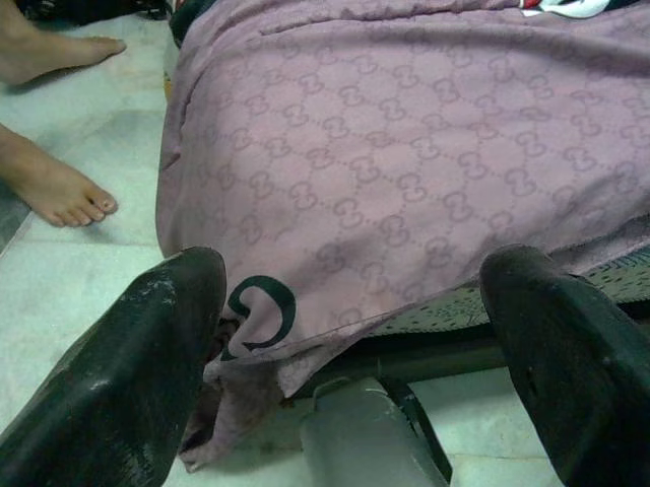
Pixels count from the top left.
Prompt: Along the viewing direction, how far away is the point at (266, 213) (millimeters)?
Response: 209

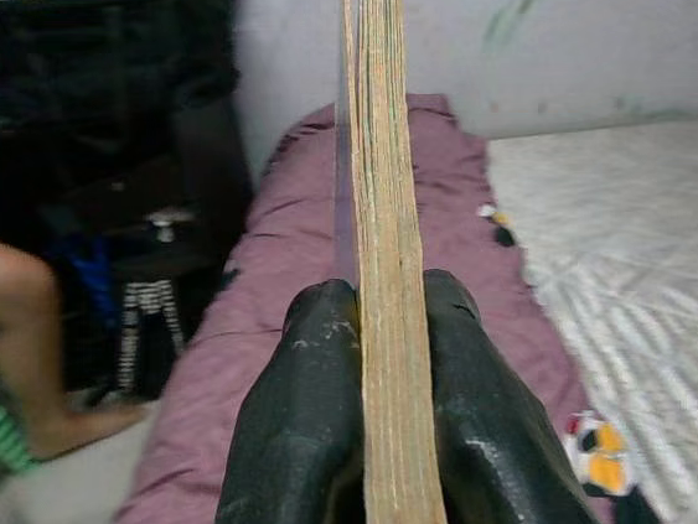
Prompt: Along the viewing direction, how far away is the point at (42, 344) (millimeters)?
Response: 900

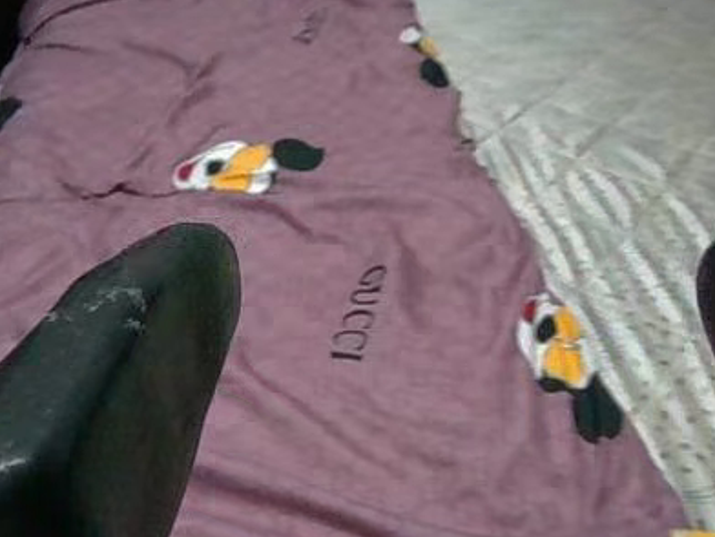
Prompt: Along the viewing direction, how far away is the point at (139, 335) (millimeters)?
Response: 73

